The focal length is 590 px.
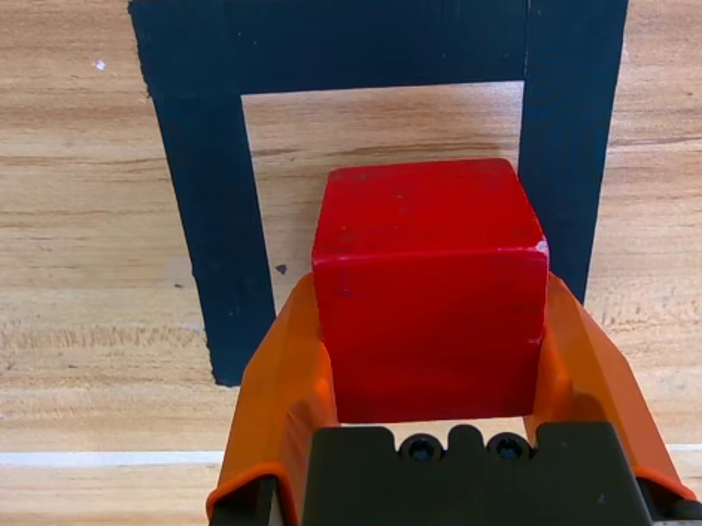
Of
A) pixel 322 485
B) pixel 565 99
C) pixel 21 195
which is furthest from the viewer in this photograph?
pixel 21 195

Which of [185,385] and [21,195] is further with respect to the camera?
[185,385]

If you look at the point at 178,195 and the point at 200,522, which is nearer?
the point at 178,195

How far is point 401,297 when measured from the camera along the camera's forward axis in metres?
0.106

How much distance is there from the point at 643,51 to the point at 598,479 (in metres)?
0.092

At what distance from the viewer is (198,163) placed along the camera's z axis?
0.139 meters

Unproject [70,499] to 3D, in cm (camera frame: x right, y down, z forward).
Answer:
(-9.4, 7.9, 20.2)

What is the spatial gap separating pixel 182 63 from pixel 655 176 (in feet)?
0.360

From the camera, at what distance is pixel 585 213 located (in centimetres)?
13.8

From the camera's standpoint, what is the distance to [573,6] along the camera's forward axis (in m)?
0.116

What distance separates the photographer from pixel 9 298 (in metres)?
0.163

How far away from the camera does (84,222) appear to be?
0.150m

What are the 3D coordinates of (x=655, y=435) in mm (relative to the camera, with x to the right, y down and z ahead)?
(48, 27, 90)

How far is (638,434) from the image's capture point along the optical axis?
0.088 metres

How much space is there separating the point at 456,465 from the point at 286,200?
0.085 meters

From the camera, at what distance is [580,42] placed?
0.392 feet

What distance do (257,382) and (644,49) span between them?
0.104 metres
